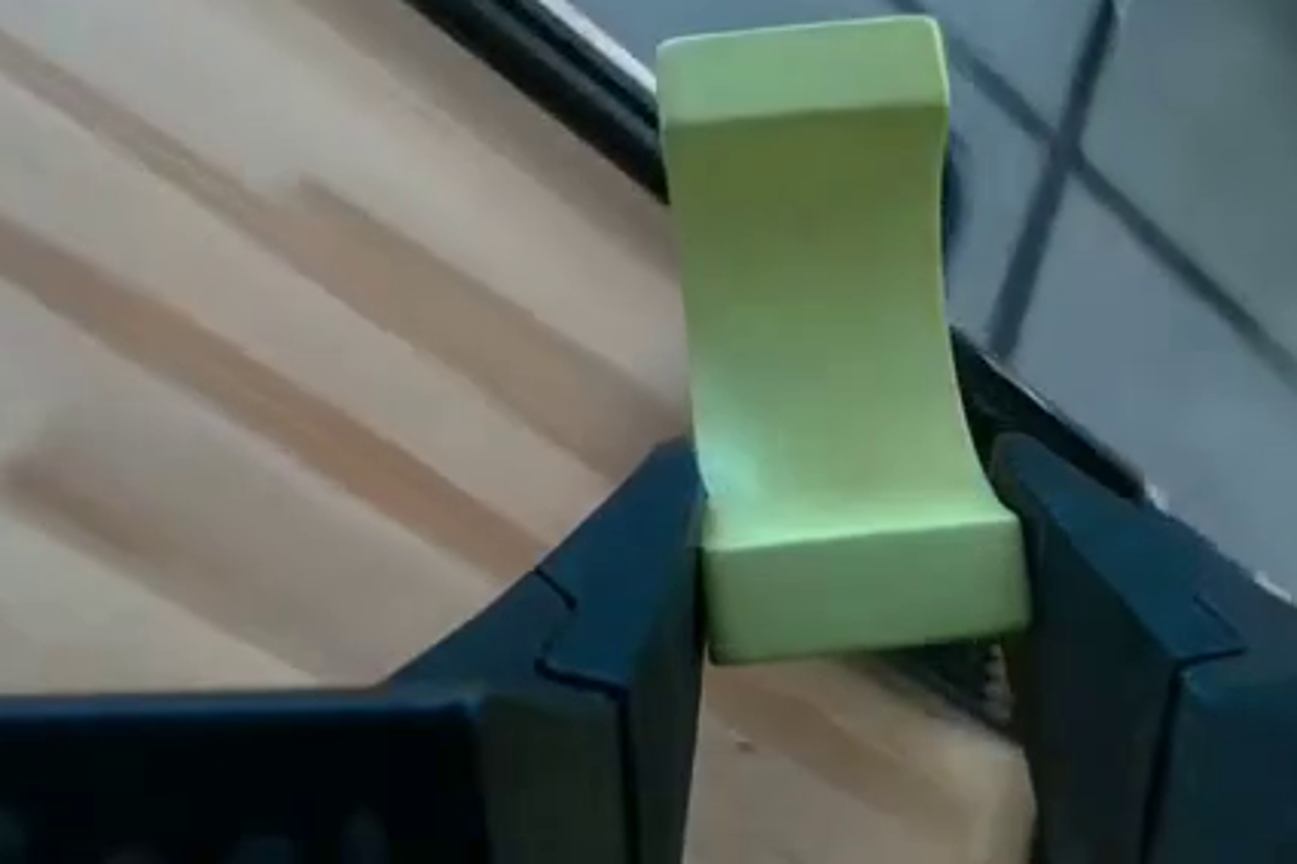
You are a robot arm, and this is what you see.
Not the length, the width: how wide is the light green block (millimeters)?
28
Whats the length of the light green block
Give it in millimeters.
62
